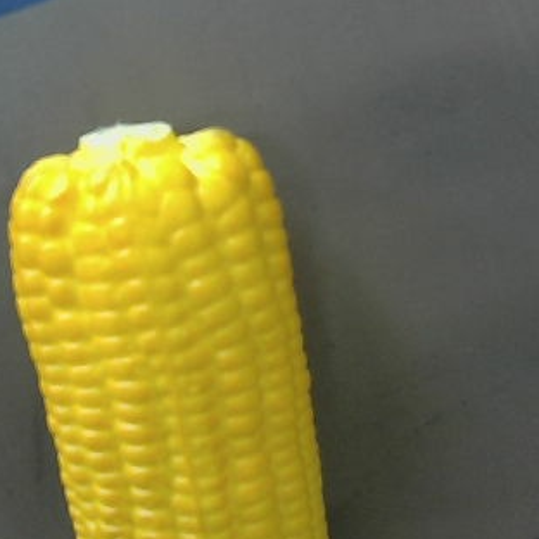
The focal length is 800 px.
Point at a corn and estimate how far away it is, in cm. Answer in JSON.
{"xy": [154, 294], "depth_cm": 13.2}
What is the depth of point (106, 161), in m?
0.134
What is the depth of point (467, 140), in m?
0.167
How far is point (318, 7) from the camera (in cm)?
16.2
